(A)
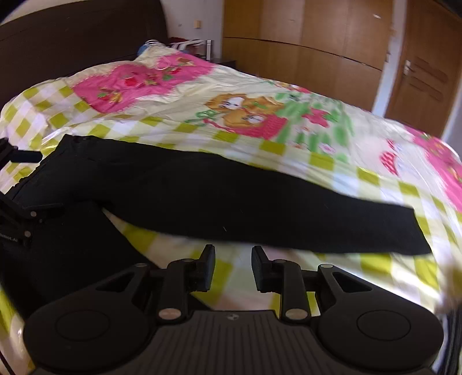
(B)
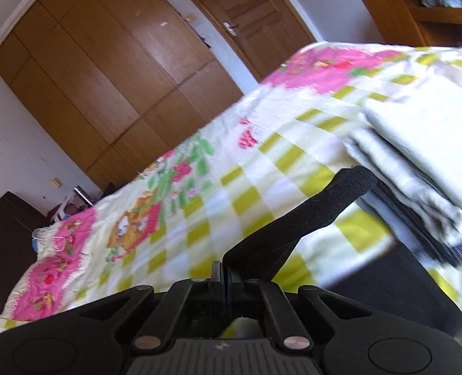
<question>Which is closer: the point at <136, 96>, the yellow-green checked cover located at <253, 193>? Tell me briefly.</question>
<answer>The yellow-green checked cover located at <253, 193> is in front.</answer>
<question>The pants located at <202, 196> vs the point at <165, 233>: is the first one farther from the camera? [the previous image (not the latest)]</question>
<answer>yes</answer>
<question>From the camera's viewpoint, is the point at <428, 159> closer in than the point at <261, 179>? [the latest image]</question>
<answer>yes</answer>
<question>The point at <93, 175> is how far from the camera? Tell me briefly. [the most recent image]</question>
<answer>It's roughly 2296 mm from the lens.</answer>
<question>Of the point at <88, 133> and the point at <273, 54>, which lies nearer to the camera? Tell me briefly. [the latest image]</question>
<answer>That would be the point at <88, 133>.</answer>
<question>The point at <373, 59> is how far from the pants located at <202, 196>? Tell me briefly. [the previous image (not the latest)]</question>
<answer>~2144 mm</answer>
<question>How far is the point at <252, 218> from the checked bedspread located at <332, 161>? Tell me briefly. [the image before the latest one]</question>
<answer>About 251 mm.</answer>
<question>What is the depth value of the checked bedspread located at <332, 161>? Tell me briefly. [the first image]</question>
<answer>It's 411 mm away.</answer>
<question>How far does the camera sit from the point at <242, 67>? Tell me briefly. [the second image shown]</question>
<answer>About 2604 mm.</answer>
